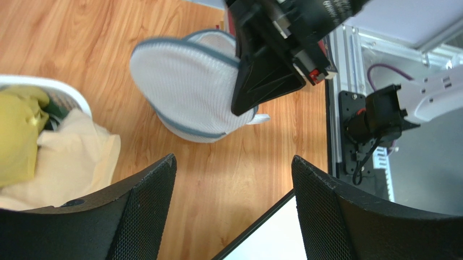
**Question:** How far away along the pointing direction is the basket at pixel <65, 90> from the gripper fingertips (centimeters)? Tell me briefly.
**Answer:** Estimated 17.9cm.

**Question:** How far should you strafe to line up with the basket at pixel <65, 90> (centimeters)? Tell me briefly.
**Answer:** 24.6cm left.

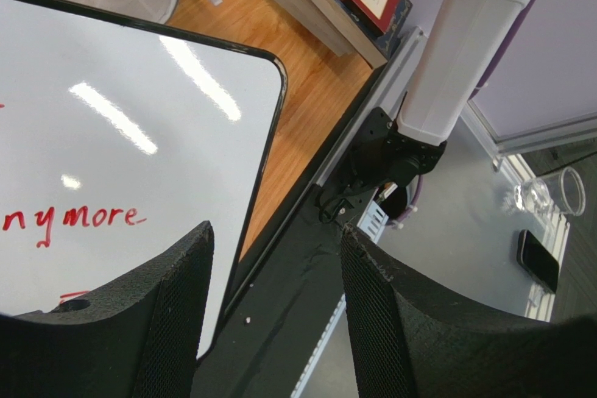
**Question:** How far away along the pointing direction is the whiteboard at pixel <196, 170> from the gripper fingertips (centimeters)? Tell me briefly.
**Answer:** Estimated 11.1cm.

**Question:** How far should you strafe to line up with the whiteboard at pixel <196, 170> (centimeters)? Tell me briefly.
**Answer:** 6.0cm left.

